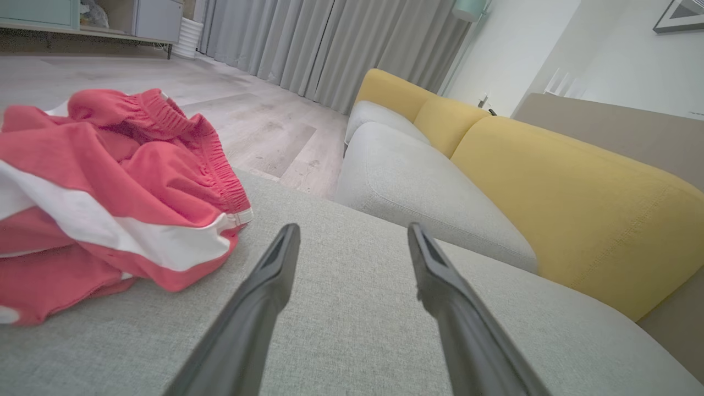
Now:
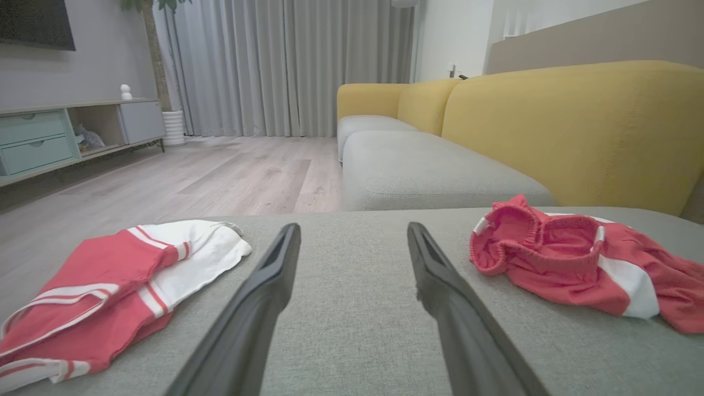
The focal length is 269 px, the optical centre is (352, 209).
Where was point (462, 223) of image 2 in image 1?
[464, 268]
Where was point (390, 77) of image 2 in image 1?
[421, 80]
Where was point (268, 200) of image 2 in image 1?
[260, 153]
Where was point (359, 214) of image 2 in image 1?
[366, 219]
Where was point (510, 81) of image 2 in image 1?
[538, 137]
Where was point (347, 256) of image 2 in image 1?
[349, 267]
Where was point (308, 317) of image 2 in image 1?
[297, 332]
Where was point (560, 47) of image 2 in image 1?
[594, 124]
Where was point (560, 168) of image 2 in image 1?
[553, 238]
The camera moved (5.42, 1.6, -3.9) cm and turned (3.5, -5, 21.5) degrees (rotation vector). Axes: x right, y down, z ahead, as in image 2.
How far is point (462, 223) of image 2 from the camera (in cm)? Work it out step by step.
Match in image 1: (464, 268)
Lens distortion: small
Without the rotation = (464, 268) rotated by (-3.5, 5, -21.5) degrees = (512, 236)
Parallax in x = 512 - 462 = 50 px
Pixels from centre = 512 - 352 = 160 px
Depth = (focal length * move right - pixels from centre * move ahead) / parallax = (269 * 5.42 - 160 * (-3.9)) / 50 = (1457.98 - (-624)) / 50 = 2081.98 / 50 = 41.6 cm
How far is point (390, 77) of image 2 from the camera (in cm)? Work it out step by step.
Match in image 1: (421, 80)
Lens distortion: small
Without the rotation = (421, 80) rotated by (-3.5, 5, -21.5) degrees = (395, 77)
Parallax in x = 395 - 390 = 5 px, too small to triangulate
Estimated depth ~ 351.2 cm
